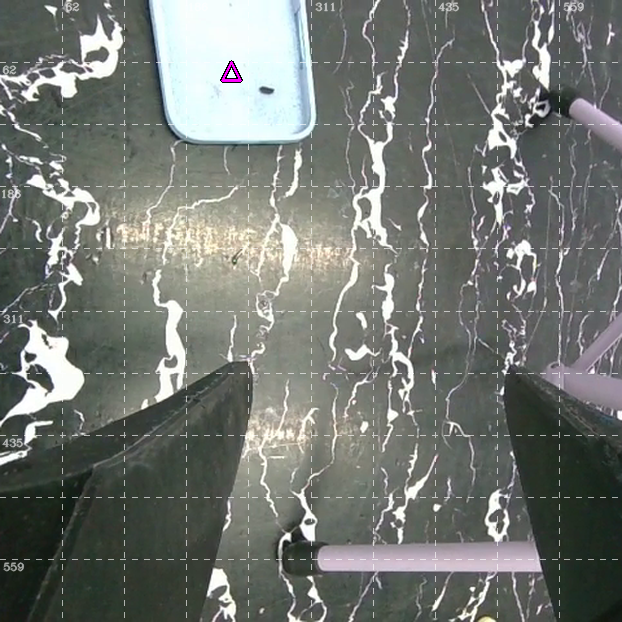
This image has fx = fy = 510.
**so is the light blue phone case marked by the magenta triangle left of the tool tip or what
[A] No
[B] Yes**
[B] Yes

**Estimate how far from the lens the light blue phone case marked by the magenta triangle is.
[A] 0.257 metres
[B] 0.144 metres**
[A] 0.257 metres

